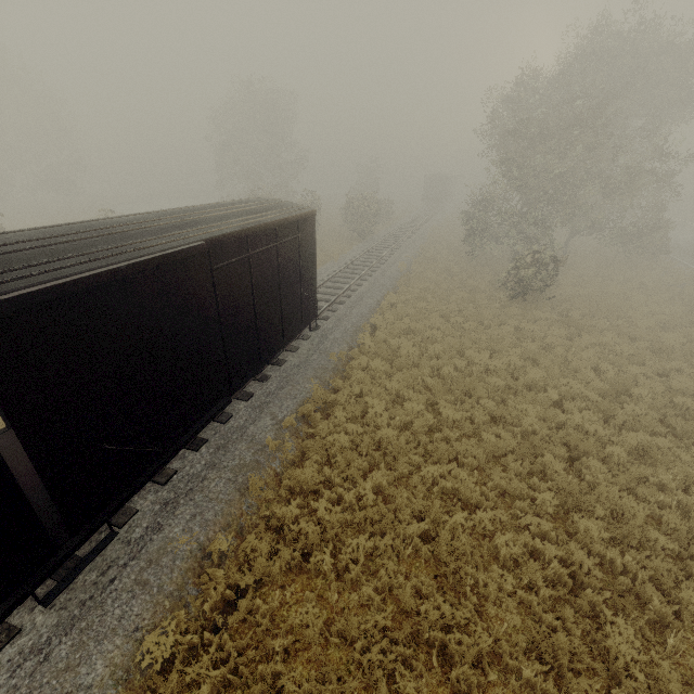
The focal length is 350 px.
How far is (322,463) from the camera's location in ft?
29.2

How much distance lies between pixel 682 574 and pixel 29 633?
35.9 ft

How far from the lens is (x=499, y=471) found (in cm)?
837

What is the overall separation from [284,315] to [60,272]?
615cm

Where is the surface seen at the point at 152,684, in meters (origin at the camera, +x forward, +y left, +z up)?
(4.86, 2.73, -4.73)

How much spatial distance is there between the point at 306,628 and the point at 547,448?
273 inches

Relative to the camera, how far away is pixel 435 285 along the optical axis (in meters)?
21.0

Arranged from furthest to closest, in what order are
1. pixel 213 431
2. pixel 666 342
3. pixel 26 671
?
1. pixel 666 342
2. pixel 213 431
3. pixel 26 671

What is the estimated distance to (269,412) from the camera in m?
9.79

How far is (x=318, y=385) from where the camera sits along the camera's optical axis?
34.6ft

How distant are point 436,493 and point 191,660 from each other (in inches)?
208

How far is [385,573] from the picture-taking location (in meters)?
6.16

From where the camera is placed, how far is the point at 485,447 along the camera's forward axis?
9.04m

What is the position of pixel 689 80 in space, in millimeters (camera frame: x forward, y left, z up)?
(21000, -20705, 16111)

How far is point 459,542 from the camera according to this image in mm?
6855

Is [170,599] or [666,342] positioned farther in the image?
[666,342]

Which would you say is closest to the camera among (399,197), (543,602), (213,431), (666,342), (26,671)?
(26,671)

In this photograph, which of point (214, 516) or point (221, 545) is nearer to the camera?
point (221, 545)

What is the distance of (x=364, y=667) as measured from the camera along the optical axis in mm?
5055

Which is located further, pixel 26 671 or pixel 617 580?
pixel 617 580

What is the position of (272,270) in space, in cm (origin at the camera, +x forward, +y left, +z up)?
(916, 196, 202)
